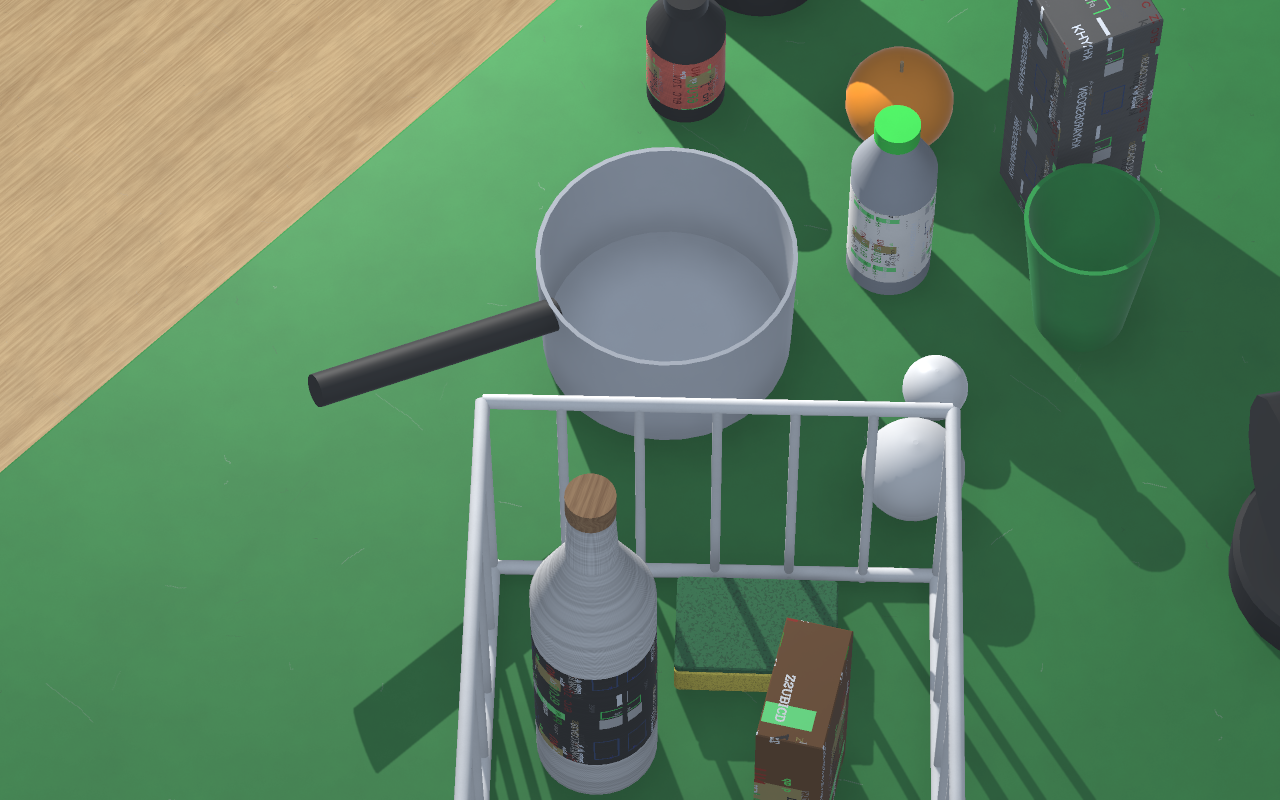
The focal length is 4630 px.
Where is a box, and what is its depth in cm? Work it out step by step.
Pixel: (1078, 88)
Opposite edges: (1008, 98), (1148, 113)
Apparent size = √((1148 − 1008)² + (113 − 98)²) = 141 px
Real size ≈ 9.6 cm
Depth = focal length × real size / apparent size = 4630 × 9.6 / 141 = 315.2 cm
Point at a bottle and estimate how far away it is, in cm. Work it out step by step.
Pixel: (892, 205)
Opposite edges: (849, 196), (934, 203)
Apparent size = √((934 − 849)² + (203 − 196)²) = 85 px
Real size ≈ 5.5 cm
Depth = focal length × real size / apparent size = 4630 × 5.5 / 85 = 299.6 cm
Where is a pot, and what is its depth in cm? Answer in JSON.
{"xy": [637, 294], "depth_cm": 308.8}
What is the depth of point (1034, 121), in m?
3.034
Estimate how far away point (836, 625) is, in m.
2.924
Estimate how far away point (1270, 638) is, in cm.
294.0
